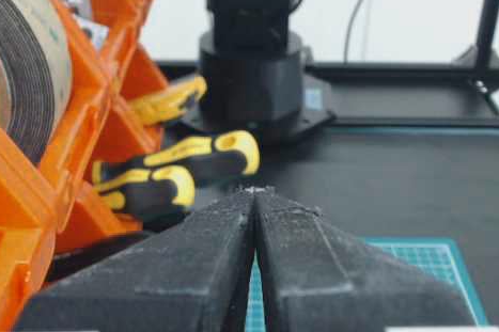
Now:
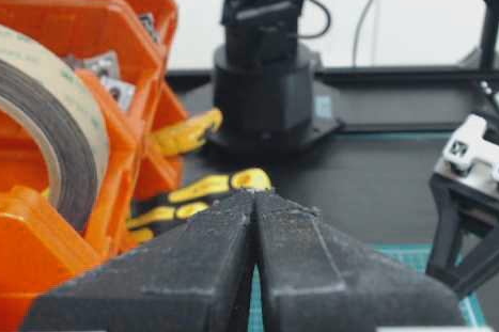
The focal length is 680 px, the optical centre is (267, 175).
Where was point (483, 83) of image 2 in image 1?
[478, 82]
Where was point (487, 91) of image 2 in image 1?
[483, 90]
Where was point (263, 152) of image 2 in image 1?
hidden
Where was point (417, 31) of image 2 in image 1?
[408, 37]
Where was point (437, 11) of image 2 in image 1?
[429, 17]
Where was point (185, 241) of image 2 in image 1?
on the gripper
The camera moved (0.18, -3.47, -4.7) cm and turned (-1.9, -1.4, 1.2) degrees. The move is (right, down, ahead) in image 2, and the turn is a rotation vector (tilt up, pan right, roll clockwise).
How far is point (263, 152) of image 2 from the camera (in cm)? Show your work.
Same point in image 1: hidden, so can't triangulate
Depth by eye ≈ 75.3 cm
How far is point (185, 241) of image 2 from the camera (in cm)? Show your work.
Same point in image 1: it moves with the camera, so can't triangulate
Depth by eye ≈ 8.3 cm
